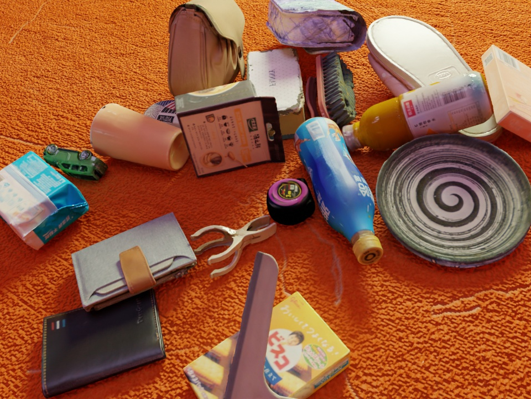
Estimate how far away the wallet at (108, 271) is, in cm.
58.8
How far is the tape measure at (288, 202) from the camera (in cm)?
62.7
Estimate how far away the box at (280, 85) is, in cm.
77.8
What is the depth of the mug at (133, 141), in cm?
72.0
